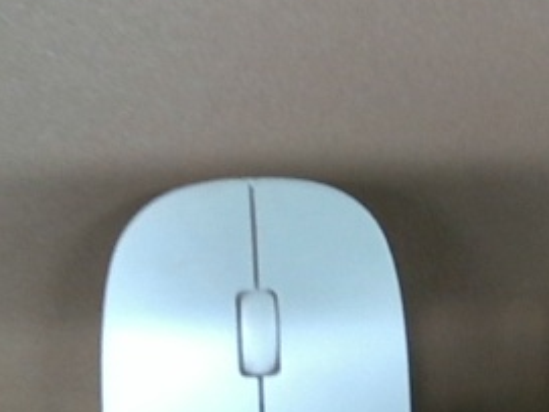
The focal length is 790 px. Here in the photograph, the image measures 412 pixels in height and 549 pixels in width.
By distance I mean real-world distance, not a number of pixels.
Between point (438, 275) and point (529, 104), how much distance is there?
0.136 feet

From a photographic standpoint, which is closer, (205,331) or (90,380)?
(205,331)

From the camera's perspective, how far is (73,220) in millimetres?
161

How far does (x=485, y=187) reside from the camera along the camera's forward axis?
0.167 m

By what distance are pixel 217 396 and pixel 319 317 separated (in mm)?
23

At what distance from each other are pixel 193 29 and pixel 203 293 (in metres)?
0.053

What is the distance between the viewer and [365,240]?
0.488 feet

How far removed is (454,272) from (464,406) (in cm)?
3.1

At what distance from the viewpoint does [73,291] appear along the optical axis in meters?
0.163

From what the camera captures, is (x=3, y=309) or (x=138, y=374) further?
(x=3, y=309)

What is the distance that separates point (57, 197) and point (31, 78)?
0.024m

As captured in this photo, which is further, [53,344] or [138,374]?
[53,344]

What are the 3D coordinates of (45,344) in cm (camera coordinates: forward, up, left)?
(16.4, -2.8, 4.7)

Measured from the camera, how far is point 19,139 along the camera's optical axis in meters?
0.157

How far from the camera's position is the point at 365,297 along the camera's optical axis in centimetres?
14.6

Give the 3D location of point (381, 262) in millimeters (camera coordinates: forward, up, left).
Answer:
(148, -11, -21)

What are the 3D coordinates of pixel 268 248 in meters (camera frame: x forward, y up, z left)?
(0.145, -0.008, 0.001)

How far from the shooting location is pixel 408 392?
0.482 ft

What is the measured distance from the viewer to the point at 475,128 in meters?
0.165

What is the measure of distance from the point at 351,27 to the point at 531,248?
0.205 feet

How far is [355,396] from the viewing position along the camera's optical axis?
14.5cm
